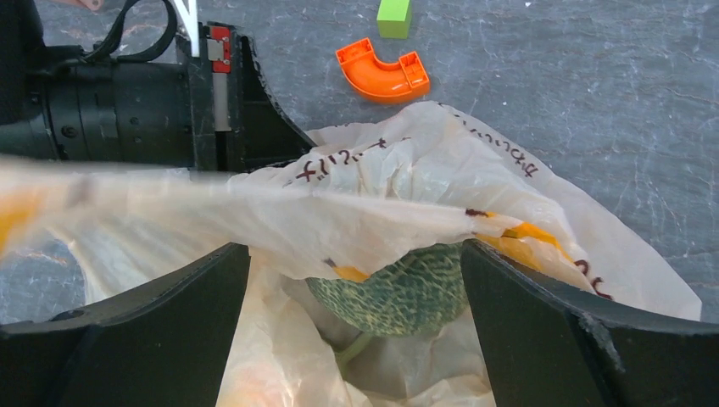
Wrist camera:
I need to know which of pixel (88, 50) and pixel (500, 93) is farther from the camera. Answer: Farther: pixel (88, 50)
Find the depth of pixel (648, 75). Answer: It's roughly 11.0 in from the lens.
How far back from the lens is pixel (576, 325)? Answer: 2.8 in from the camera.
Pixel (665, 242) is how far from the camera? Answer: Roughly 9.8 in from the viewpoint.
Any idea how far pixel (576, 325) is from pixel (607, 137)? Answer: My estimate is 10.3 in.
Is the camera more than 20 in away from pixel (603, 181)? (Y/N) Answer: N
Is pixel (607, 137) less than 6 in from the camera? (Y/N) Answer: N
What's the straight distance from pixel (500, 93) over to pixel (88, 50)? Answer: Roughly 17.6 in in a straight line.
